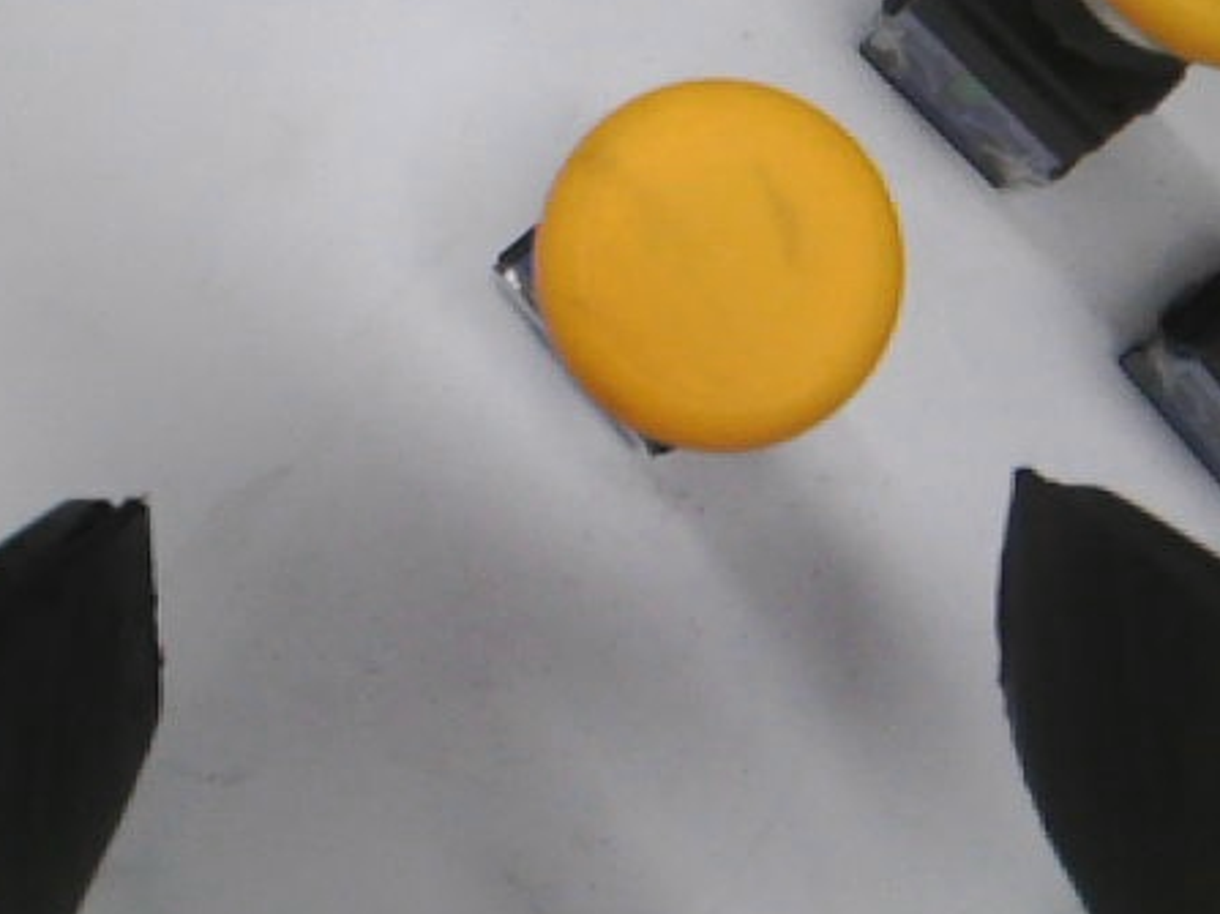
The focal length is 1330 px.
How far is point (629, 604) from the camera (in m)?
0.203
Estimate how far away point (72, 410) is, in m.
0.200
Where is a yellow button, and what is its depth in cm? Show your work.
Position in the image: (716, 236)
Edge pixels: (590, 135), (848, 394)
Size in pixels = √((848 - 590)² + (394 - 135)²) = 366 px
Physical size ≈ 3.7 cm
Depth = focal length × physical size / size in pixels = 1330 × 3.7 / 366 = 13.4 cm
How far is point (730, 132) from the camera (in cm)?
13.6
